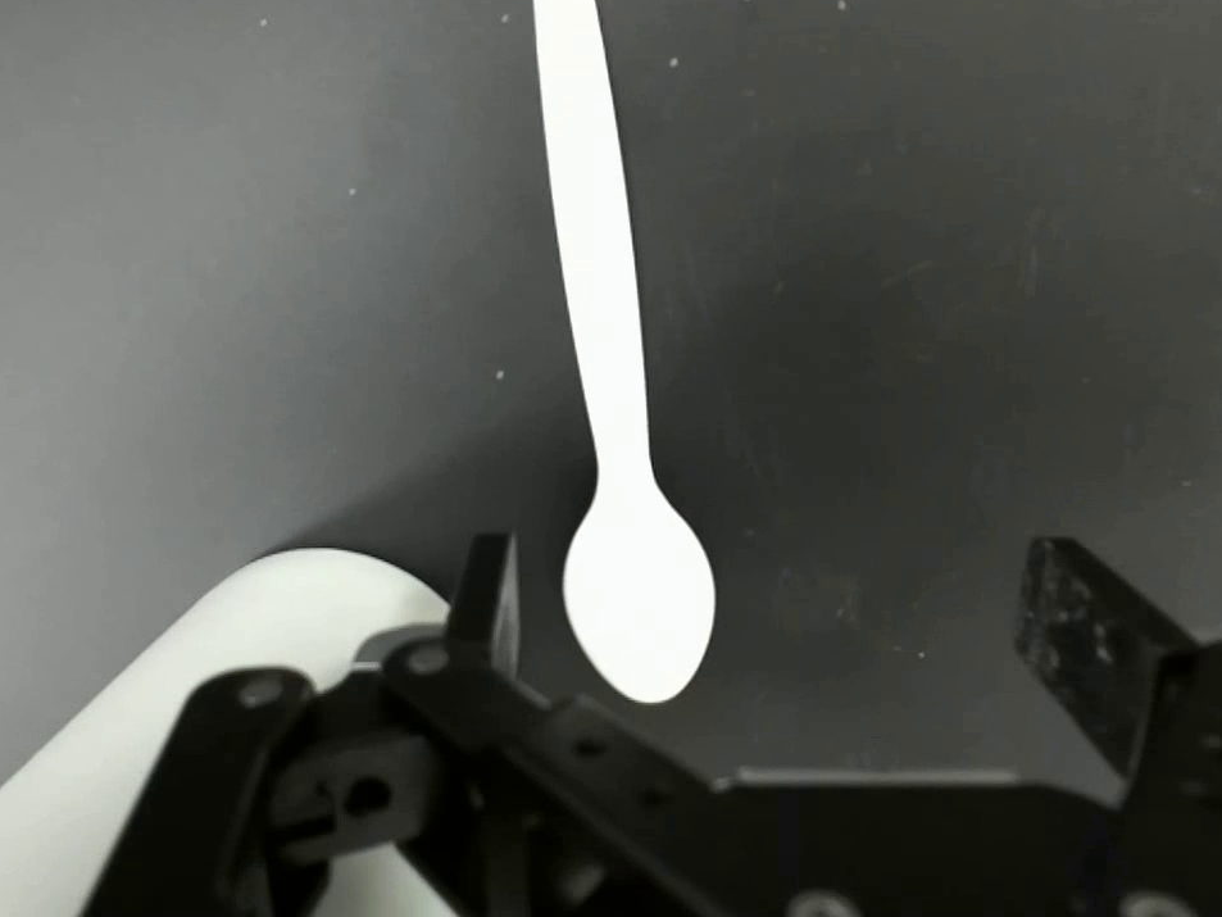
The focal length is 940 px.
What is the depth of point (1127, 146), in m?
0.165
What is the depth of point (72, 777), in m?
0.135
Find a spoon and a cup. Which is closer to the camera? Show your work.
Spoon: at (612, 340), depth: about 18.3 cm
Cup: at (80, 789), depth: about 13.3 cm
Compare the depths: 13.3 < 18.3
Closer: cup
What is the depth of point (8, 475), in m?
0.202
